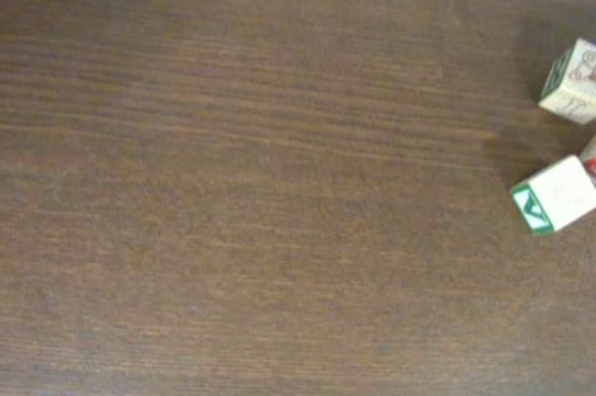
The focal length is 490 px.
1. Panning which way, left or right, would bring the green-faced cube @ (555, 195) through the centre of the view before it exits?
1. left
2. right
2. right
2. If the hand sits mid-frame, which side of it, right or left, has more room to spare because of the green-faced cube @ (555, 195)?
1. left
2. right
1. left
